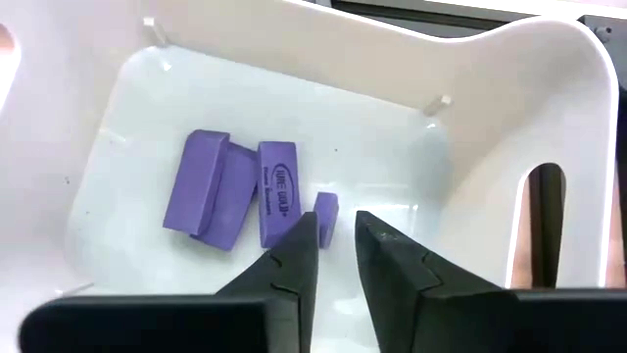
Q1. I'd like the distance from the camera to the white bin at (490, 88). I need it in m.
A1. 0.132m

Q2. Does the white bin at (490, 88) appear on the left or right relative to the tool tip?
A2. right

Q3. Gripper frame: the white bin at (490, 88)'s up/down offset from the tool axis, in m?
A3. up: 0.043m

